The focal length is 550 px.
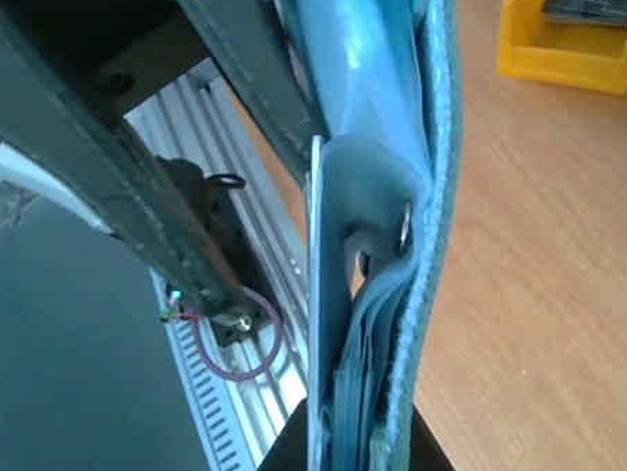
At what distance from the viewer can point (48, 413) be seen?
610 mm

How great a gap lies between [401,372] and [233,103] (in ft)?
2.15

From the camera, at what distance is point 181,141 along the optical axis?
69.7cm

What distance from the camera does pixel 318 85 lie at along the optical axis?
0.09 meters

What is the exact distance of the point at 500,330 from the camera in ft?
1.46

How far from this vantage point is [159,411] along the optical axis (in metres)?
0.55

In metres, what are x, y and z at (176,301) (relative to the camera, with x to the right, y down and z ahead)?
(-0.139, 0.067, 0.568)

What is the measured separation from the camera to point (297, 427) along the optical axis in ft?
0.26

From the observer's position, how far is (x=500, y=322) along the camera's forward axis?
0.45 meters

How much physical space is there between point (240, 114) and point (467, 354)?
0.40 m

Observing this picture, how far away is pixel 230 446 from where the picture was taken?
0.50 m

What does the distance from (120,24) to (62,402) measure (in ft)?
1.88

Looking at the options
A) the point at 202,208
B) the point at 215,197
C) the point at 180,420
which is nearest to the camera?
the point at 202,208

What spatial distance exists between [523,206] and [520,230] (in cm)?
2.3

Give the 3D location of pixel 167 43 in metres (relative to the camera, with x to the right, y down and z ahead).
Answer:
(-0.036, -0.048, 0.140)

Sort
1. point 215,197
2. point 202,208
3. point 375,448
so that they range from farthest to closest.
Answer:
point 215,197, point 202,208, point 375,448

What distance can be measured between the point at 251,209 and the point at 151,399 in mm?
220

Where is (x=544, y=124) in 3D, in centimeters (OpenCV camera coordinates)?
(21.6, -10.4, 49.9)

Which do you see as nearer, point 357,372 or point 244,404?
point 357,372

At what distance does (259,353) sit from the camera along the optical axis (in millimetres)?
528

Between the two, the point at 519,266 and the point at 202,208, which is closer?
the point at 519,266

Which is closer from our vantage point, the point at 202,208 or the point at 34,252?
the point at 202,208

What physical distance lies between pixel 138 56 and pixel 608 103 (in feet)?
1.54
